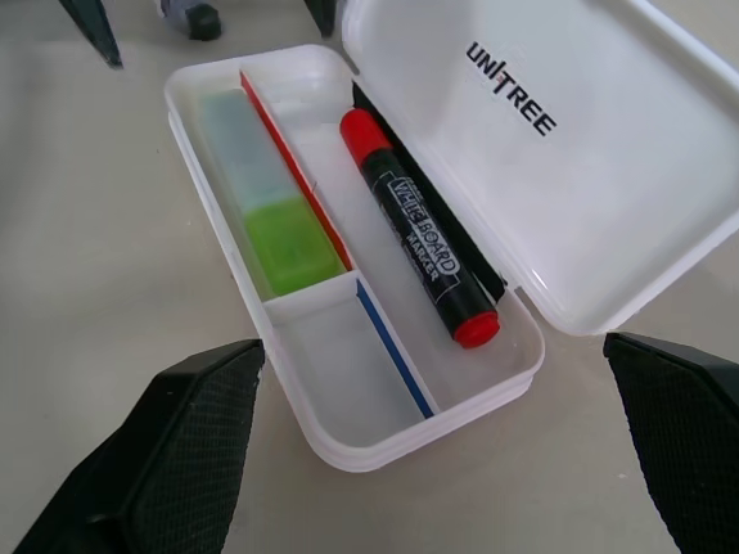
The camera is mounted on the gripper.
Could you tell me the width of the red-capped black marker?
1.4cm
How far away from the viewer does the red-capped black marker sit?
16.4cm
